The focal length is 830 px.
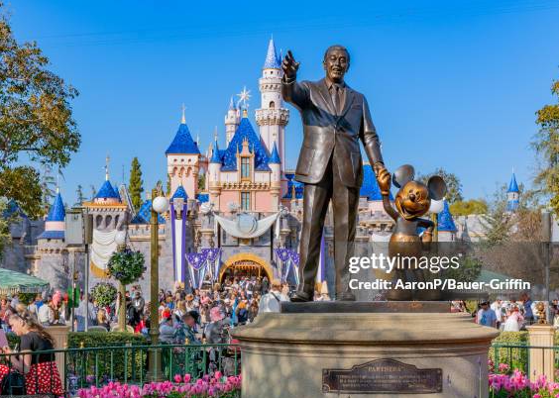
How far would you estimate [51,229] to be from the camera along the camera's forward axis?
1952 inches

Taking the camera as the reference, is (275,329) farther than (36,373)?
No

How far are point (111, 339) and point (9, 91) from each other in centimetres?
617

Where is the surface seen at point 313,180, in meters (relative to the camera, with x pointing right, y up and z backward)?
(0.27, 0.15, -6.64)

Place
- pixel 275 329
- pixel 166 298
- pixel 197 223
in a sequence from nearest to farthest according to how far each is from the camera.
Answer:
1. pixel 275 329
2. pixel 166 298
3. pixel 197 223

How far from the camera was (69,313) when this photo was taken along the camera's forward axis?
69.9 ft

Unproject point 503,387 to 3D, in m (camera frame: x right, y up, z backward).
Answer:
(1.91, -1.61, -7.10)

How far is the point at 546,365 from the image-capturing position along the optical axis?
10.4 metres

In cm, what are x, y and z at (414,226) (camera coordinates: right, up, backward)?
(107, -22, -657)

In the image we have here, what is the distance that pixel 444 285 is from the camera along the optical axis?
14.4 m

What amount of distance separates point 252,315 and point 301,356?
41.1ft

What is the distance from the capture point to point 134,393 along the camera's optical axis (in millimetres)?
6718

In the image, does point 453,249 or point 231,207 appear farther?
point 231,207

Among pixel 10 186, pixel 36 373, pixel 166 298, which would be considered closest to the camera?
pixel 36 373

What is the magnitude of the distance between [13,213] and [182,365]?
36305mm

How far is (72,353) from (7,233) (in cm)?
3422

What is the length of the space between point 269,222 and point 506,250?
14219 millimetres

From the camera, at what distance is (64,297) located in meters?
21.0

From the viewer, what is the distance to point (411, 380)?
18.1ft

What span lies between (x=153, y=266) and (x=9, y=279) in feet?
34.3

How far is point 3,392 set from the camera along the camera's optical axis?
792 cm

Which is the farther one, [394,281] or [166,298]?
[166,298]

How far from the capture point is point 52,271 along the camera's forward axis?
49859mm
